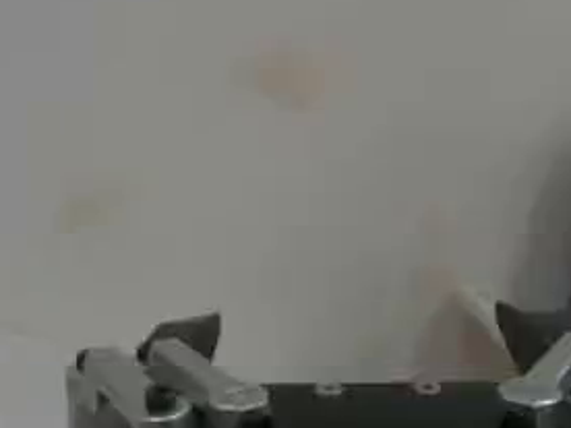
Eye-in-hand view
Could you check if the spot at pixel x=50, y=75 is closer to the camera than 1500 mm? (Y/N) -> Y
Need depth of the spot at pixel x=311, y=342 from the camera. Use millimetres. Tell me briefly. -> I'd estimate 773 mm.
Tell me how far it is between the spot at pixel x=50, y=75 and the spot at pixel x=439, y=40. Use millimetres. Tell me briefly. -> Straight line: 405 mm.
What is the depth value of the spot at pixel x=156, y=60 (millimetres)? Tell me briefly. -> Somewhere near 672 mm.
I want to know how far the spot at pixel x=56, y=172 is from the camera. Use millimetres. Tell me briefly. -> That's 680 mm.
